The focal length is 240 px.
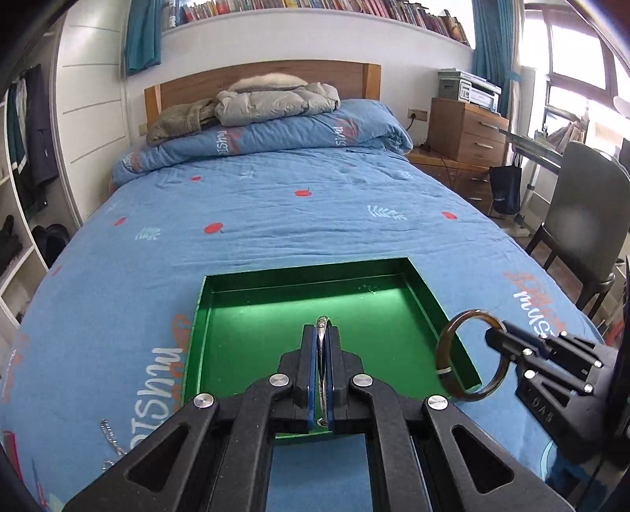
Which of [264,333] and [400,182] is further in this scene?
[400,182]

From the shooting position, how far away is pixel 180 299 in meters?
0.316

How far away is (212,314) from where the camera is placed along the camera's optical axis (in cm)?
29.7

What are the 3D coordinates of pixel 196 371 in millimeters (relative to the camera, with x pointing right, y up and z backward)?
(-135, -112, -223)

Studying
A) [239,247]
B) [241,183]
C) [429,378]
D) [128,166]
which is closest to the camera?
[429,378]

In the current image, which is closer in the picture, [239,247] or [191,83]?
[239,247]

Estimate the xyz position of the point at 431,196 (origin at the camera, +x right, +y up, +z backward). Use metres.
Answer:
(0.331, 0.213, -0.646)

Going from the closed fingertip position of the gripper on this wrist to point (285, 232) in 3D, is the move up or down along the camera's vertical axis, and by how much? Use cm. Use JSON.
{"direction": "up", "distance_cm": 10.4}

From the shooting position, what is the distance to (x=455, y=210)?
58.3 cm

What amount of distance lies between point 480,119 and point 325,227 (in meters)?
1.513

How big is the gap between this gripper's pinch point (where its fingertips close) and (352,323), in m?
0.173

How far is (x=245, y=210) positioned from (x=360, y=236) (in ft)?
0.880

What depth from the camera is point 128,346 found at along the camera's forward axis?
0.799ft

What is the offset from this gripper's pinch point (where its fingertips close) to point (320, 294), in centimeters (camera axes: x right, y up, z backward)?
(0.1, 0.0, -20.2)

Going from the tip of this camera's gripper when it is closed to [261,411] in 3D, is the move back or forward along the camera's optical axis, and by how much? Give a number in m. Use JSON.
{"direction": "back", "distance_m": 0.074}

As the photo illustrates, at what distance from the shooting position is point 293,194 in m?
0.611

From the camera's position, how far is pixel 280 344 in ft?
0.885

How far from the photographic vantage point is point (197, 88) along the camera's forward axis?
3.446ft

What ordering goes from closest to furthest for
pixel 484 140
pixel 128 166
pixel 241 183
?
pixel 241 183 < pixel 128 166 < pixel 484 140

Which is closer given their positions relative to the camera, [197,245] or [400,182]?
[197,245]

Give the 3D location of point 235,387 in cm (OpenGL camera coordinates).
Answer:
(-9.0, -12.6, -22.4)

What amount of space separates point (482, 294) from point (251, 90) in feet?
4.068

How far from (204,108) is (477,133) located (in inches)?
64.11

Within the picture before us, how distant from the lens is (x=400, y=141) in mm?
1090

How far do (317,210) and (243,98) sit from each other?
0.803 m

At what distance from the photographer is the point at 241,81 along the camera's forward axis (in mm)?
919

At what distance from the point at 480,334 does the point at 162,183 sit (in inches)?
40.87
